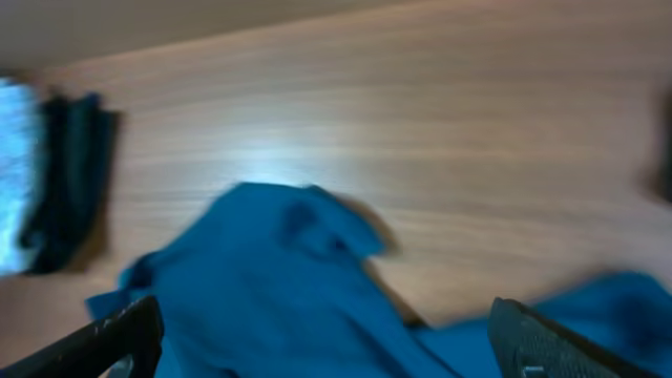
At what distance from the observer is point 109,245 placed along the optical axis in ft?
1.68

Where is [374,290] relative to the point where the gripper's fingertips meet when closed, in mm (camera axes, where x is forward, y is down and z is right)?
(240, 66, 41)

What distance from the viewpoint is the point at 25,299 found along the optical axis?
57.7 cm

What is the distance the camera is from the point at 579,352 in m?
0.06

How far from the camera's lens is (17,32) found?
0.52 m

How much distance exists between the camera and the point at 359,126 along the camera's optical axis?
378 mm

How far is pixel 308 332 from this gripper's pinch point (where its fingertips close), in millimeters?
271

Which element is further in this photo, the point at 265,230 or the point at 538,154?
the point at 265,230

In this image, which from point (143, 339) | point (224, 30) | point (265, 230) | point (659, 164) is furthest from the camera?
point (224, 30)

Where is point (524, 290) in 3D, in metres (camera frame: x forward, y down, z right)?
(0.297, 0.090, 0.169)

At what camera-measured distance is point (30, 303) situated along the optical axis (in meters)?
0.57

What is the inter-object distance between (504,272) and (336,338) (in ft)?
0.55

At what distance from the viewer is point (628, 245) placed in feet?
0.90

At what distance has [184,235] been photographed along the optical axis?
16.64 inches

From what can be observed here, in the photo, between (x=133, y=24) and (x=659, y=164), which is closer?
(x=659, y=164)

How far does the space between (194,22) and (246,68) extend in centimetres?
9.3

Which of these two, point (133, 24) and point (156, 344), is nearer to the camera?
point (156, 344)

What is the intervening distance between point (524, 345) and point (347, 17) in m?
0.40

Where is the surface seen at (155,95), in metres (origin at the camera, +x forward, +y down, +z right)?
(0.516, -0.142, -0.269)

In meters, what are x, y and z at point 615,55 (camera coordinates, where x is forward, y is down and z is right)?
(0.293, -0.116, 0.246)

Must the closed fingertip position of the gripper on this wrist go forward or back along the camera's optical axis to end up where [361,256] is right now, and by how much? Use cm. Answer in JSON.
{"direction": "forward", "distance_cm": 25.5}

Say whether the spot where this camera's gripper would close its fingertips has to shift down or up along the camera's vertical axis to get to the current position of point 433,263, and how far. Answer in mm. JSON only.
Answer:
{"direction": "down", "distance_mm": 38}

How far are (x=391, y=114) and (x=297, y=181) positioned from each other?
0.426 feet

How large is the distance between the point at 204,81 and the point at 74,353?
475 millimetres

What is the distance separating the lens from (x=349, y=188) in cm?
37.3

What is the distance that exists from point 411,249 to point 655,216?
0.644ft

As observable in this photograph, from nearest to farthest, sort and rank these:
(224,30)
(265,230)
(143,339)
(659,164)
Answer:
(143,339) < (659,164) < (265,230) < (224,30)
